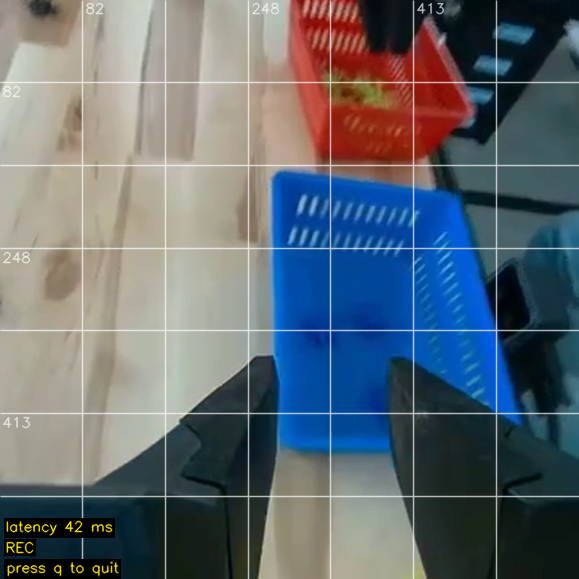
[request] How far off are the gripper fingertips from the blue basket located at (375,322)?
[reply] About 8.5 inches.
